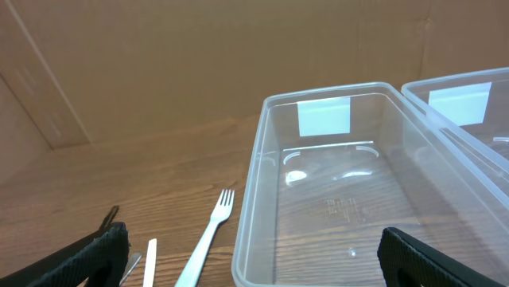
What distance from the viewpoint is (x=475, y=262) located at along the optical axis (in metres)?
0.23

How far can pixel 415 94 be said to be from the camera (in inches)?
14.10

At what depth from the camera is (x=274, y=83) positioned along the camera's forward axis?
0.59 metres

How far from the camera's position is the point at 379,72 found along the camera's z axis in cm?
58.4

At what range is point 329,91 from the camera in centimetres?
37.4

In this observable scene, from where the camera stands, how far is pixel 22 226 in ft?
1.33

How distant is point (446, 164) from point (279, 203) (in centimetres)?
19.5

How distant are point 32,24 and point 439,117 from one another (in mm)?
732

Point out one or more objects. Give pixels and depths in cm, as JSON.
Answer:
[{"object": "white plastic fork", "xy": [208, 234], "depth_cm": 31.6}]

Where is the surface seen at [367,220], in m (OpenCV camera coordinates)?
(0.130, 0.088, 0.297)

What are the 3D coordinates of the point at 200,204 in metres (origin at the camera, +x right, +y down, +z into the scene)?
(-0.079, 0.087, 0.373)

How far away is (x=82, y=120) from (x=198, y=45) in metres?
0.35

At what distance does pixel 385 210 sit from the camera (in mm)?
304

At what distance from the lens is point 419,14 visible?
20.66 inches

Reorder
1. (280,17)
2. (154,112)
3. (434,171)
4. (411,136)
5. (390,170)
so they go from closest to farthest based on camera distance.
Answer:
(434,171) < (411,136) < (390,170) < (280,17) < (154,112)

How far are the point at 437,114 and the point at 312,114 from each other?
15.7cm

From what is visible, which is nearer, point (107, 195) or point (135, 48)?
point (107, 195)

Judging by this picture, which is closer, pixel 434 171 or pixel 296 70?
pixel 434 171
